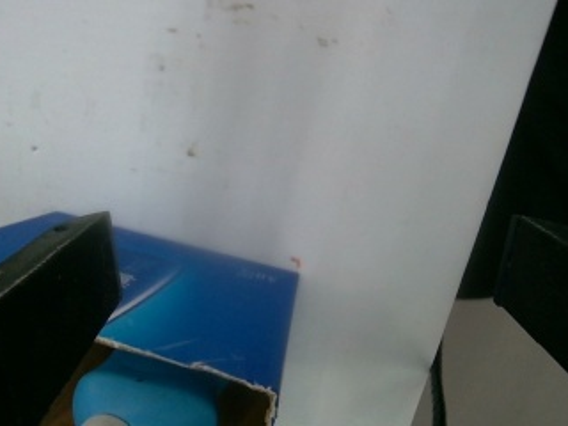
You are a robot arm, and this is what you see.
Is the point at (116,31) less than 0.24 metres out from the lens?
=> no
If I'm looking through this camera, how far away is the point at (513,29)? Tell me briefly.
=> I'd estimate 0.296 metres.
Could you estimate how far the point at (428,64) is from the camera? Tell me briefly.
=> Roughly 0.307 metres.
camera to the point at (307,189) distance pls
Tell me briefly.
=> Depth: 0.338 metres.
